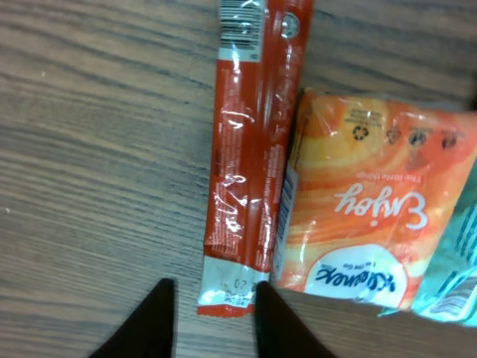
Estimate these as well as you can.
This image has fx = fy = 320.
If we want the gripper farther from the packet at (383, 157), do we nudge it right or left? -> left
Consider the packet. Is the barcode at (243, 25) to its right or its left in the image? -> left
For reaching the barcode, does the packet go up or down in the picture? -> up
